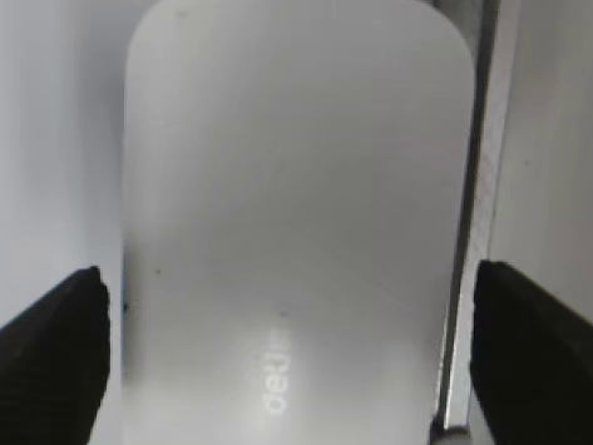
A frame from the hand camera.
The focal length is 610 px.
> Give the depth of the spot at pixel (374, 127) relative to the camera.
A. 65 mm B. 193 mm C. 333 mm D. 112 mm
D
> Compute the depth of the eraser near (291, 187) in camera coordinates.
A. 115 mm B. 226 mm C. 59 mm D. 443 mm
A
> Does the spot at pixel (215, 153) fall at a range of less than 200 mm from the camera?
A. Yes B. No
A
